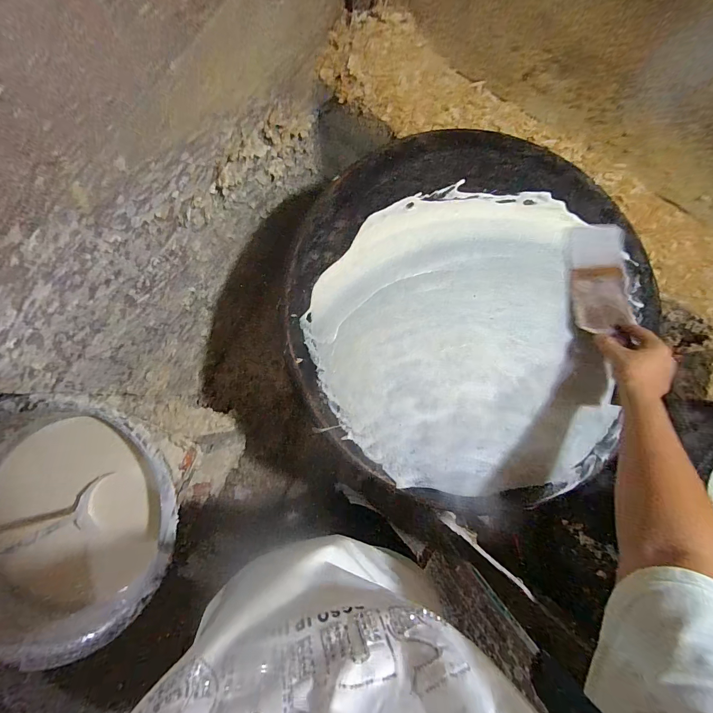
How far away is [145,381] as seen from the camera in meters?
0.813

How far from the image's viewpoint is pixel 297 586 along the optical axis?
11.74 inches

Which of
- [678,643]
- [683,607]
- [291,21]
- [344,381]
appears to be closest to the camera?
[678,643]

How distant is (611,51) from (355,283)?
0.593m

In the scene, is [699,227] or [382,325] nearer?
[382,325]

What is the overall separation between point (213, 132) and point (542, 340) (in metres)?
0.638

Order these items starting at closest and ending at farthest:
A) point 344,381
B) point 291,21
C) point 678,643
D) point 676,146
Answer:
1. point 678,643
2. point 344,381
3. point 291,21
4. point 676,146

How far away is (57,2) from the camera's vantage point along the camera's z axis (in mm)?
318

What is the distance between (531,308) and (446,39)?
59.2 centimetres

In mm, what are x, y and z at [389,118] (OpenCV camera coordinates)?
(70, -503, 723)

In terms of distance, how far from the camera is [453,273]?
555 millimetres

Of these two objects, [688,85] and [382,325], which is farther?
[688,85]

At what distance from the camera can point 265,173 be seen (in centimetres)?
76.6

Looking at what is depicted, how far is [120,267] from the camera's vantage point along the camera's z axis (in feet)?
1.858

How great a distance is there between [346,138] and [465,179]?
35.6 centimetres

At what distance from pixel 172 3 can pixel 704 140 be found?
0.893 m

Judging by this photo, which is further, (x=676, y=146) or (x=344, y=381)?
(x=676, y=146)

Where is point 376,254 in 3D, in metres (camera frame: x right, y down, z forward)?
(0.033, -0.166, 0.553)

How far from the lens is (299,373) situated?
0.534 meters

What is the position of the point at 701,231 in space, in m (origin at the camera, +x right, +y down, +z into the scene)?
(0.725, -0.262, 0.718)

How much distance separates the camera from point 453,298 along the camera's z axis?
0.553 metres

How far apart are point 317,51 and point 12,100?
57.4 centimetres

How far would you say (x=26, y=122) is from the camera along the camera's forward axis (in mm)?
345
